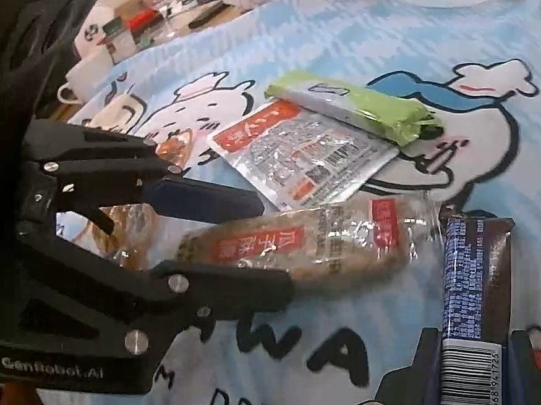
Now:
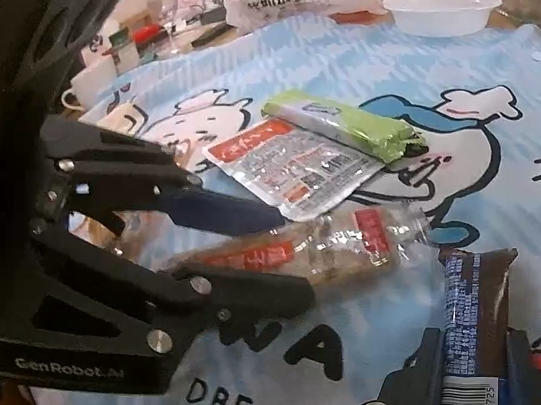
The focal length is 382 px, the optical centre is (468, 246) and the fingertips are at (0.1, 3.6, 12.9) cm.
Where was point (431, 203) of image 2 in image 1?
[449, 191]
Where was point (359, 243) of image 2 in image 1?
[369, 236]
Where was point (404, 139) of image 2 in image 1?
[418, 120]
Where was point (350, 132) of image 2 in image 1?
[360, 114]
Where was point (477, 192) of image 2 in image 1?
[497, 178]
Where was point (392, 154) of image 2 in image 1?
[406, 136]
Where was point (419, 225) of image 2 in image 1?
[437, 216]
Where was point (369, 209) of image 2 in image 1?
[384, 199]
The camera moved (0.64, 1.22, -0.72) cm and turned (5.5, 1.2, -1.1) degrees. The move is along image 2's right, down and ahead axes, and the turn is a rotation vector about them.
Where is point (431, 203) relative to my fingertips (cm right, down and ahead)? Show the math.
Same point in image 1: (449, 191)
Lens distortion: small
Corrected for the turn = (449, 191) rotated by (-5.5, -1.2, 1.1) degrees = (442, 228)
Shift in y = 228 - 203 = 25 px
Pixels from centre = 228 - 246 = -18 px
Depth = (focal length * move down - pixels from centre * move ahead) / shift = (382 * 1.22 - (-18) * (-0.72)) / 25 = (466.04 - 12.96) / 25 = 453.08 / 25 = 18.1 cm
Right of the camera = (x - centre x) * depth / focal length = (431 - 468) * 18.1 / 382 = -1.8 cm
Down from the camera = (y - centre y) * depth / focal length = (203 - 246) * 18.1 / 382 = -2.0 cm
Offset = (right, down, depth) - fingertips = (-1.8, -2.0, 18.1) - (0.1, 3.6, 12.9) = (-1.9, -5.6, 5.2) cm
Between the fingers? no
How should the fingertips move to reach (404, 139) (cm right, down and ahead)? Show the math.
Same point in image 1: (418, 120)
Lens distortion: small
Corrected for the turn = (418, 120) rotated by (-5.5, -1.2, 1.1) degrees = (413, 158)
Shift in y = 158 - 139 = 19 px
Pixels from centre = 158 - 246 = -88 px
Depth = (focal length * move down - pixels from centre * move ahead) / shift = (382 * 1.22 - (-88) * (-0.72)) / 19 = (466.04 - 63.36) / 19 = 402.68 / 19 = 21.2 cm
Right of the camera: about -3.7 cm
Down from the camera: about -6.2 cm
Offset = (right, down, depth) - fingertips = (-3.7, -6.2, 21.2) - (0.1, 3.6, 12.9) = (-3.8, -9.8, 8.3) cm
Between the fingers? no
